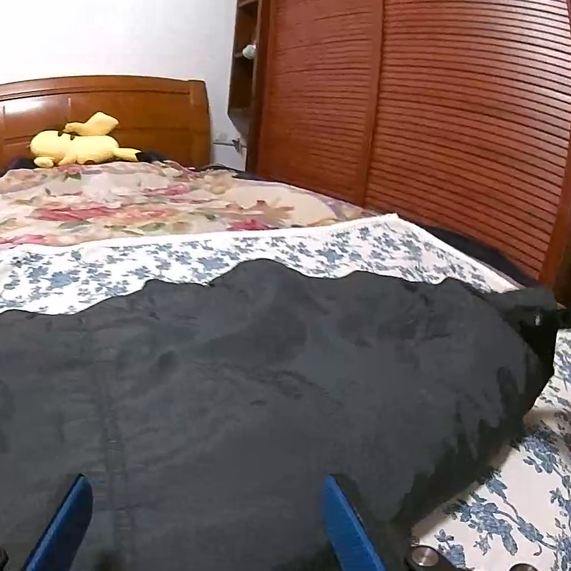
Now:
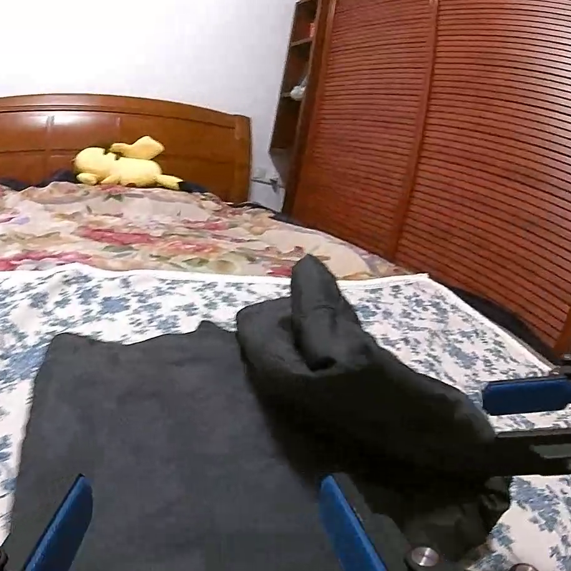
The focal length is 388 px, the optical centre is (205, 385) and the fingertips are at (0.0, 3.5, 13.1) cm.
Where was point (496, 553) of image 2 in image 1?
[487, 502]
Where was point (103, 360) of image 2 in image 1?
[44, 333]
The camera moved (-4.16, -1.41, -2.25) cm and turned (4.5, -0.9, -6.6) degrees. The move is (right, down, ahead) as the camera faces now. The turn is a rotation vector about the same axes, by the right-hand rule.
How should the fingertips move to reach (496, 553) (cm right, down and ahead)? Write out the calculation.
Same point in image 1: (487, 502)
Lens distortion: too large to triangulate
Estimated depth ~ 20.7 cm
Right of the camera ~ 21.8 cm
Down from the camera ~ 12.6 cm
From the fingertips = (right, down, depth) - fingertips = (21.8, 12.6, 20.7) - (0.0, 3.5, 13.1) = (21.8, 9.1, 7.6) cm
If I closed now, would that point be between the fingertips? no
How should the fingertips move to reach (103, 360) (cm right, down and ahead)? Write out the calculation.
Same point in image 1: (44, 333)
Lens distortion: too large to triangulate
Estimated depth ~ 31.6 cm
Right of the camera ~ -8.5 cm
Down from the camera ~ -2.0 cm
From the fingertips = (right, down, depth) - fingertips = (-8.5, -2.0, 31.6) - (0.0, 3.5, 13.1) = (-8.5, -5.5, 18.5) cm
If I closed now, would that point be between the fingertips? no
